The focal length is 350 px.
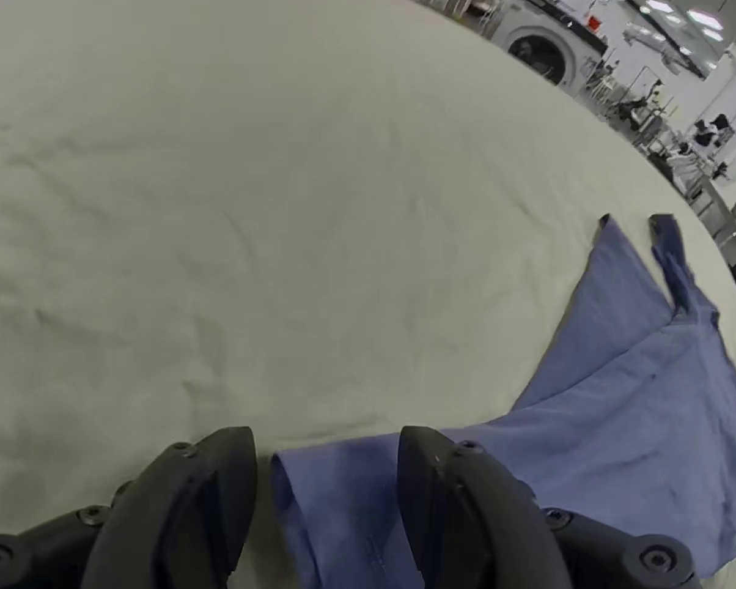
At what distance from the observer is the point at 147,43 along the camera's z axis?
0.205 meters

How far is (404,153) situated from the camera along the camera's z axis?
233 mm

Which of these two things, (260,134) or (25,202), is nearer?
(25,202)

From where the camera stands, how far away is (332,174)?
0.197 metres

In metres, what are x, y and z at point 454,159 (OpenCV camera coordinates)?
(0.069, -0.103, 0.252)

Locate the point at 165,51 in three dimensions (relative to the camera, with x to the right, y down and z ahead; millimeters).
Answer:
(-162, -202, 205)

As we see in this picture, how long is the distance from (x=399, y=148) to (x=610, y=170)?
0.454 m

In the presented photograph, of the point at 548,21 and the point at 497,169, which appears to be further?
the point at 548,21

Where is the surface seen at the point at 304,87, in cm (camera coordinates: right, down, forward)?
(-4.5, -15.9, 23.3)

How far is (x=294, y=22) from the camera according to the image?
12.18 inches

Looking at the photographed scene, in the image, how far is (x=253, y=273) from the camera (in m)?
0.151

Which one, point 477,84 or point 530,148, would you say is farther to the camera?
point 477,84

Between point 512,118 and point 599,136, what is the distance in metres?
0.415

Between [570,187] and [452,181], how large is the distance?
187 millimetres

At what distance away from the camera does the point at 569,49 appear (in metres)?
1.385

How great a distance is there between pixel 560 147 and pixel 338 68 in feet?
1.019

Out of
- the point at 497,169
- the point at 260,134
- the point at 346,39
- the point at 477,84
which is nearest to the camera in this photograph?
the point at 260,134

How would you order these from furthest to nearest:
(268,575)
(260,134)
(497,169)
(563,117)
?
1. (563,117)
2. (497,169)
3. (260,134)
4. (268,575)

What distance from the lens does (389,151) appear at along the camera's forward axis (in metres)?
0.227

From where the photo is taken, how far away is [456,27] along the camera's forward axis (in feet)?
2.125

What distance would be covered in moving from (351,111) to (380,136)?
0.031 metres

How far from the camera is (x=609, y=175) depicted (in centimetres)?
43.9

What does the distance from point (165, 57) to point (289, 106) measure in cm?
12.1
